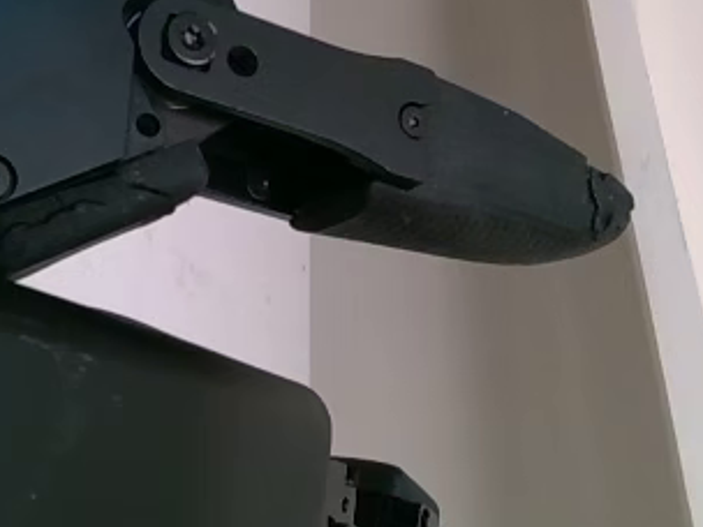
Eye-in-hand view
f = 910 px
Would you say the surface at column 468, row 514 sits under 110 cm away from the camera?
yes
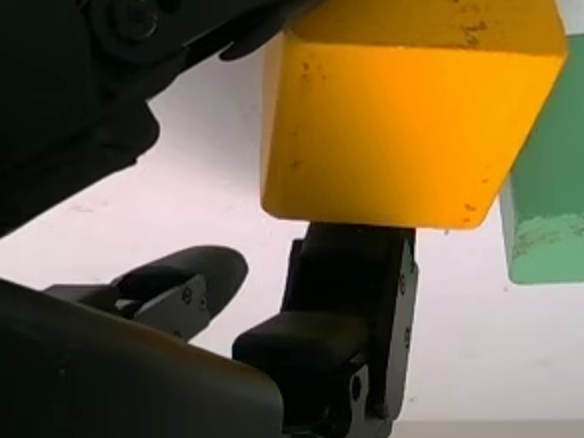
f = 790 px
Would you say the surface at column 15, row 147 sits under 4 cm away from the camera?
no
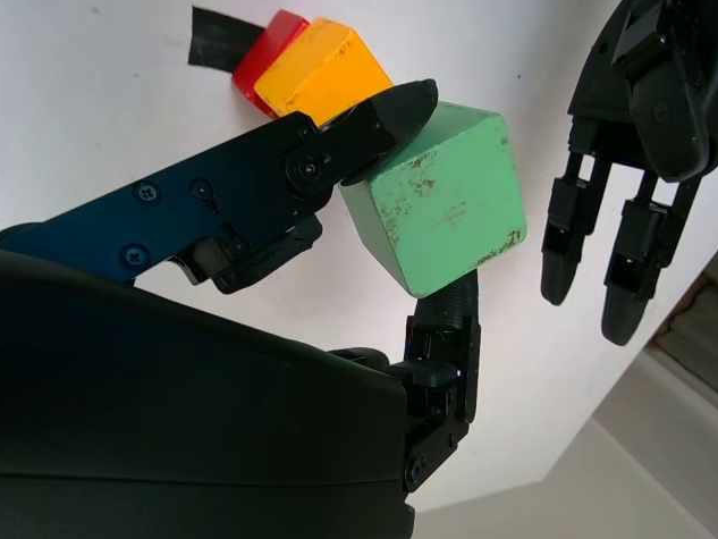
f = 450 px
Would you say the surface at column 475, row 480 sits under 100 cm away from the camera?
yes
